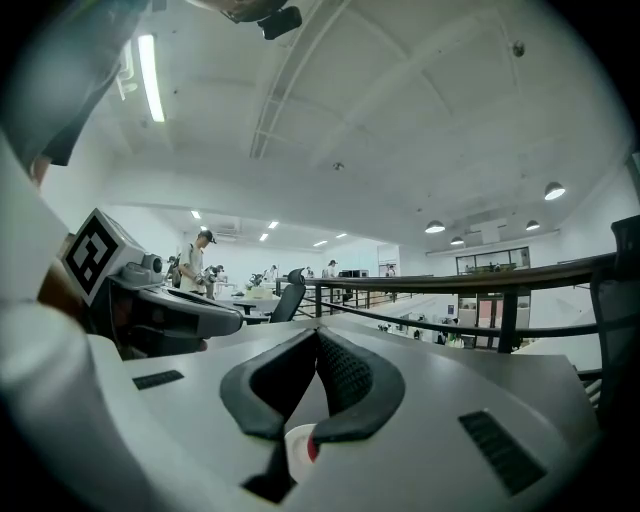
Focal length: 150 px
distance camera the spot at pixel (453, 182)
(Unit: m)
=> 2.912 meters
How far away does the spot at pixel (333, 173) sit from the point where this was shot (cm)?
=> 344.8 centimeters
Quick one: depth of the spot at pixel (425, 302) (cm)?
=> 566.6 centimeters
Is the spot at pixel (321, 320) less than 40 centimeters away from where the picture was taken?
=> no
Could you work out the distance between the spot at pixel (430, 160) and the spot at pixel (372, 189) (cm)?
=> 166.7 centimeters
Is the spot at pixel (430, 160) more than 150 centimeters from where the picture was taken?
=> yes
